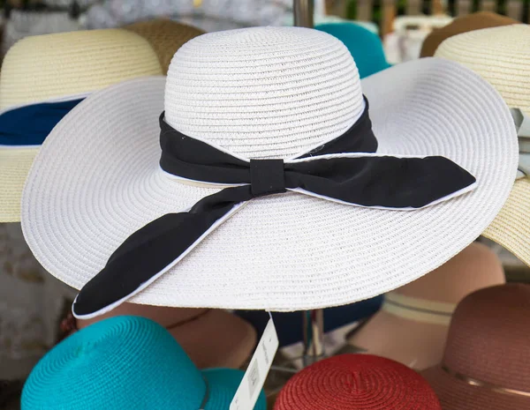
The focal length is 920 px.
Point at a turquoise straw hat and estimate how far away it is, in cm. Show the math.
Position in the image: (359, 46)
Edge pixels: (329, 23), (384, 69)
Size in the image = sqrt((384 - 329)^2 + (69 - 23)^2) = 72 px
Physical size ≈ 9.3 cm
Depth = focal length * physical size / size in the image = 920 * 9.3 / 72 = 118.8 cm
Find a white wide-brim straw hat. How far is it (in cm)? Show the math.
Position in the image: (269, 123)
Edge pixels: (26, 193), (517, 151)
Size in the image = sqrt((517 - 26)^2 + (193 - 151)^2) = 493 px
Physical size ≈ 40.8 cm
Depth = focal length * physical size / size in the image = 920 * 40.8 / 493 = 76.1 cm
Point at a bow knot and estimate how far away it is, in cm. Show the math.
Position in the image: (264, 178)
Edge pixels: (77, 298), (455, 164)
Size in the image = sqrt((455 - 77)^2 + (298 - 164)^2) = 401 px
Physical size ≈ 32.6 cm
Depth = focal length * physical size / size in the image = 920 * 32.6 / 401 = 74.8 cm
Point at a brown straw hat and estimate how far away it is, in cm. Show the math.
Position in the image: (427, 309)
Edge pixels: (369, 353), (495, 254)
Size in the image = sqrt((495 - 369)^2 + (353 - 254)^2) = 160 px
Physical size ≈ 19.6 cm
Depth = focal length * physical size / size in the image = 920 * 19.6 / 160 = 112.7 cm
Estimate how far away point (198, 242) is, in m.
0.736
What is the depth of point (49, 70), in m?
0.918
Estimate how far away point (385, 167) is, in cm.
75.4
